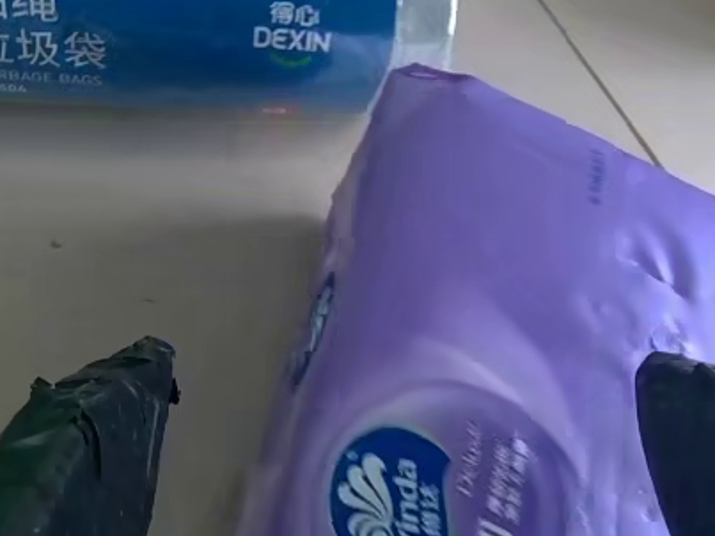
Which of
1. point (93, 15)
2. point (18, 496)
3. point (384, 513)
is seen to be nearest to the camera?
point (18, 496)

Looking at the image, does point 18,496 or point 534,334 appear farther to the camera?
point 534,334

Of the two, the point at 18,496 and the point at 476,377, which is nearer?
the point at 18,496

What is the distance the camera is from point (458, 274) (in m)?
0.116

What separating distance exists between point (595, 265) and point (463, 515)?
0.054 metres

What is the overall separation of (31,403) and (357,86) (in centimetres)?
13.4

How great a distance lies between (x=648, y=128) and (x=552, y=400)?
0.615 ft

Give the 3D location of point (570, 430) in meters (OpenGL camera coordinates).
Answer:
(0.033, -0.025, -0.109)

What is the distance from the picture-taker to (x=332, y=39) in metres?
0.174

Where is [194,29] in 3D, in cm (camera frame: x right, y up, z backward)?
(-3.7, 5.3, -16.0)

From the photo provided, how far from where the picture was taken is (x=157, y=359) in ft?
0.304

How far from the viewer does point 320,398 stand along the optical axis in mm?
104

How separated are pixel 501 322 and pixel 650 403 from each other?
0.027 m

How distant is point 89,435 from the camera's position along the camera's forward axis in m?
0.070

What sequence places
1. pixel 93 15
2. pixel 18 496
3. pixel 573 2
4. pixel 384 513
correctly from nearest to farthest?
1. pixel 18 496
2. pixel 384 513
3. pixel 93 15
4. pixel 573 2

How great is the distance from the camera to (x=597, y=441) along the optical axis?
0.109 meters

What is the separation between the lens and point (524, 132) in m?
0.141

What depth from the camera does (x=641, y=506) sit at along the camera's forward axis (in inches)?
4.09

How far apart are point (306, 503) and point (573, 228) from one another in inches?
2.79

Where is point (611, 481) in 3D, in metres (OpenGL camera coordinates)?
(0.039, -0.033, -0.106)

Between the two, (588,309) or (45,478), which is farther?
(588,309)

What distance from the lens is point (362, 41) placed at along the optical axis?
178mm
